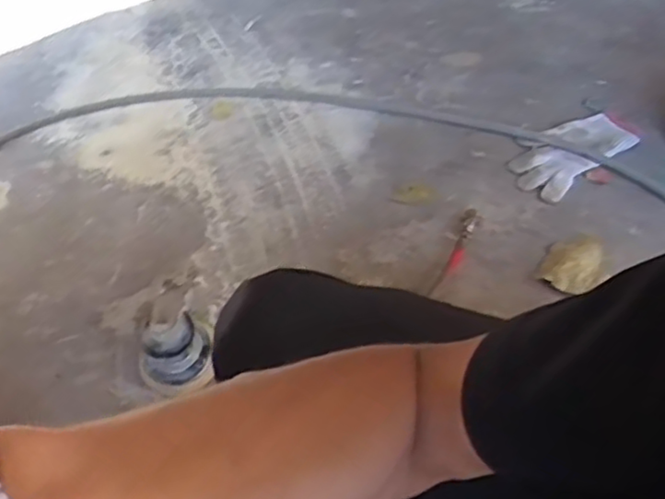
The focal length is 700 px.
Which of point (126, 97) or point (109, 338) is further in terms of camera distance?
point (126, 97)

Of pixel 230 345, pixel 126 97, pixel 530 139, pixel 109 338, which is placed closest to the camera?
pixel 230 345

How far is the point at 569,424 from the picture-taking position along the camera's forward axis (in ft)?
1.558

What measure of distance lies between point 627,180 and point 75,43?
1.145 metres

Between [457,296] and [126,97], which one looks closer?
[457,296]

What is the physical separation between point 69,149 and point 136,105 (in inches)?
5.79

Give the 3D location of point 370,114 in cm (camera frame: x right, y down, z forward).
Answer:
(6.9, -24.2, 124.9)

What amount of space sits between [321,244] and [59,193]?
0.463m

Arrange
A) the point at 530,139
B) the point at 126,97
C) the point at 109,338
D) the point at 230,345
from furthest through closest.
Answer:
the point at 126,97, the point at 530,139, the point at 109,338, the point at 230,345

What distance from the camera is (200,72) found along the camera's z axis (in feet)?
4.541

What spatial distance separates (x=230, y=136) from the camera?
124.6 cm

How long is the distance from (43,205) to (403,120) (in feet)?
2.062

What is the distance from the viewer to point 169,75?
4.544ft

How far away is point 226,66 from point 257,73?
66mm

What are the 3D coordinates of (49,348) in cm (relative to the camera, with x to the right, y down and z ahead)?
(-40.7, 14.2, 100.1)

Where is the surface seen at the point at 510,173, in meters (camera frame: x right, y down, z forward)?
(0.287, -0.122, 1.119)

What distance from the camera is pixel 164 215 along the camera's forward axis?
1.138 metres

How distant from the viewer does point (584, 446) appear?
0.474 metres

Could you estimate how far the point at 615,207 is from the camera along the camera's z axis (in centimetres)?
103.2

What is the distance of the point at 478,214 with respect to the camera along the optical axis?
1065 millimetres

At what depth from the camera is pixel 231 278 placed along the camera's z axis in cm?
106.6

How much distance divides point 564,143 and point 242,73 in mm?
630

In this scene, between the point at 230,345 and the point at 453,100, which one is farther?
the point at 453,100
